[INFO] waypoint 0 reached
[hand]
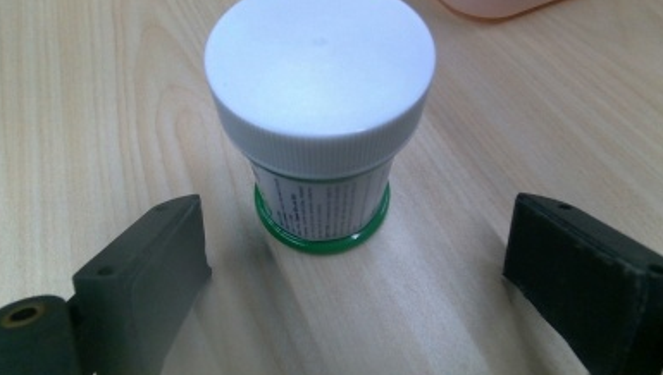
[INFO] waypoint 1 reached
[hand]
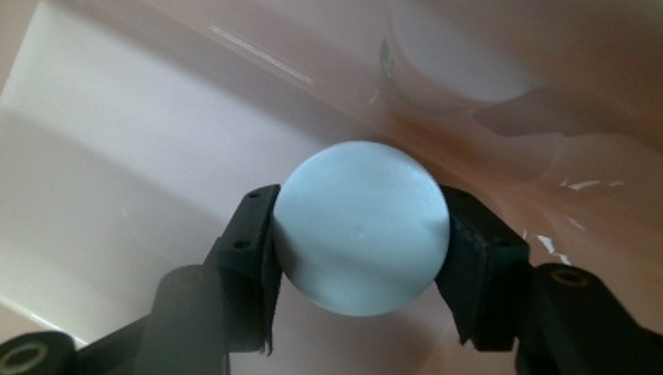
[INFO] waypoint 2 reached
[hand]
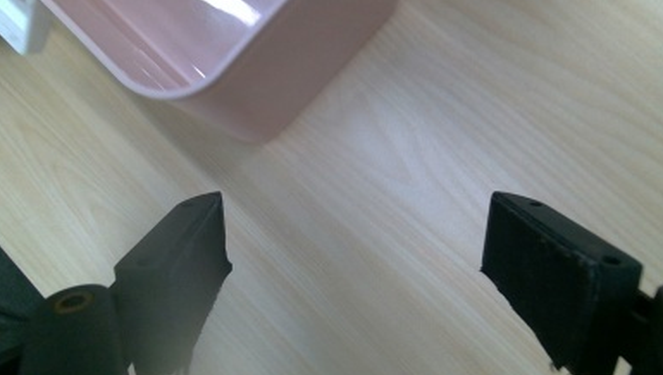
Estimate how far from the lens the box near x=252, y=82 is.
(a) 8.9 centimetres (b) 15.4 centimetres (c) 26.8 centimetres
(b) 15.4 centimetres
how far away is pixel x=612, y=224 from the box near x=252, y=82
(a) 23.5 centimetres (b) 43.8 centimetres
(a) 23.5 centimetres
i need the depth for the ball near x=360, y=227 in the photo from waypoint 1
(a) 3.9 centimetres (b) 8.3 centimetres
(b) 8.3 centimetres
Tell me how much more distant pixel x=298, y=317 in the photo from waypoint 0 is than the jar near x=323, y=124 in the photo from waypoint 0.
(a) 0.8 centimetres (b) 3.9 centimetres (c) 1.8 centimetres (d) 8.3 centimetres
(b) 3.9 centimetres
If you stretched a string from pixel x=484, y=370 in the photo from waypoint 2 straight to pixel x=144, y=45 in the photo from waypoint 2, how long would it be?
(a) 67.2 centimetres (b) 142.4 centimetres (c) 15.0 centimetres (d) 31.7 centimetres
(d) 31.7 centimetres
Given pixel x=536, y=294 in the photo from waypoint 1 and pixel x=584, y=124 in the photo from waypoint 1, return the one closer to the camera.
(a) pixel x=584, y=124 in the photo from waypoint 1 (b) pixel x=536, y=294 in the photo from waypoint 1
(b) pixel x=536, y=294 in the photo from waypoint 1
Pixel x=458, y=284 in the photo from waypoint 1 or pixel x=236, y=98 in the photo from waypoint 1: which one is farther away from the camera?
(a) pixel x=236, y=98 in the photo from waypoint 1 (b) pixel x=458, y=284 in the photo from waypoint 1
(a) pixel x=236, y=98 in the photo from waypoint 1
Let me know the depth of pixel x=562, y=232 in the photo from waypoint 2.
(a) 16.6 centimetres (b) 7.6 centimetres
(b) 7.6 centimetres
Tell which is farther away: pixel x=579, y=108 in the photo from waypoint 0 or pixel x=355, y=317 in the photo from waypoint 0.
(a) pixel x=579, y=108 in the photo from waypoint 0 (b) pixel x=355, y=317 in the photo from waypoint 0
(a) pixel x=579, y=108 in the photo from waypoint 0
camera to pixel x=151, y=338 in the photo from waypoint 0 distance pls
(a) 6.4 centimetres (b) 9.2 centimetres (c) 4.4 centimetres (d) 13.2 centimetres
(a) 6.4 centimetres
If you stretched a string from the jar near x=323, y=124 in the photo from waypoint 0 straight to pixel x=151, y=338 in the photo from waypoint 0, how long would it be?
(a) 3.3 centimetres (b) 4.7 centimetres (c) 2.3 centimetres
(b) 4.7 centimetres
